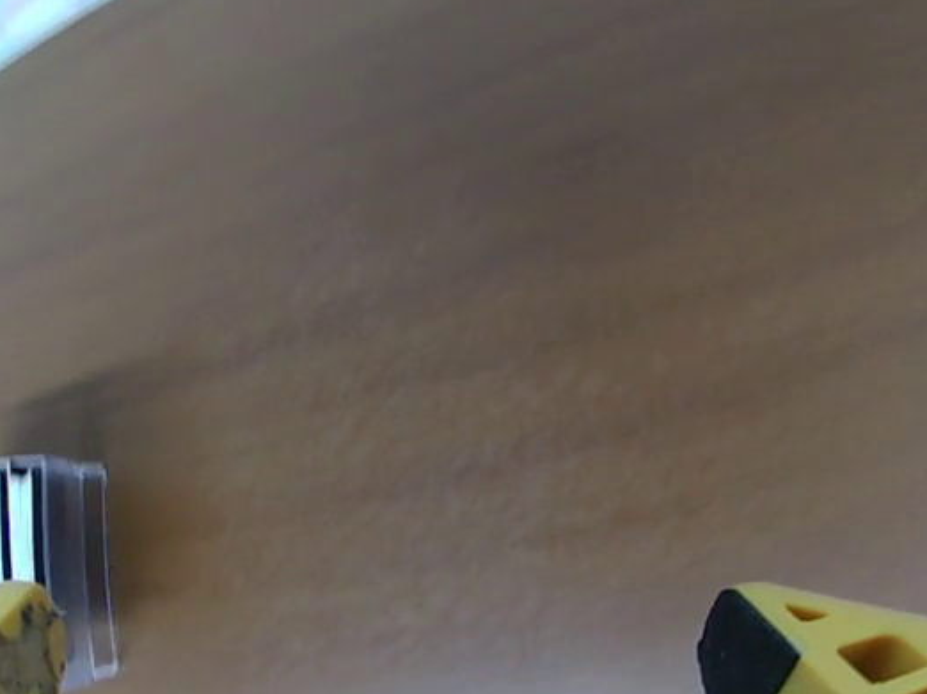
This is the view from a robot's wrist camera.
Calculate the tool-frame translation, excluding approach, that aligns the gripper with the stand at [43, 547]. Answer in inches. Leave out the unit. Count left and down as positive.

(6, 6)

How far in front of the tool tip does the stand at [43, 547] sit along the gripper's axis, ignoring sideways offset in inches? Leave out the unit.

5

